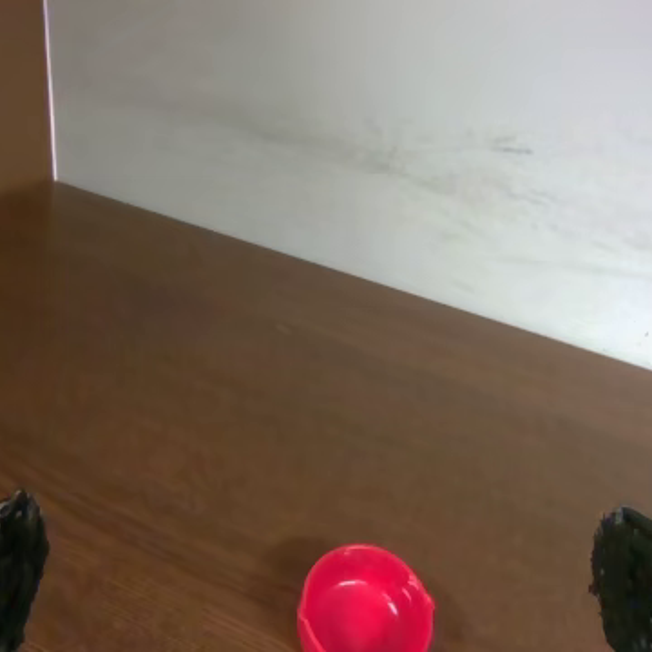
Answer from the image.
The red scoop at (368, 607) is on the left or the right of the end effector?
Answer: right
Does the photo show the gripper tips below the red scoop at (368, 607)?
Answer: no
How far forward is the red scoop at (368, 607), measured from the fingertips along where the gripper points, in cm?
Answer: 12.1
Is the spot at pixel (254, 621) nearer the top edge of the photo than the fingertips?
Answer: no
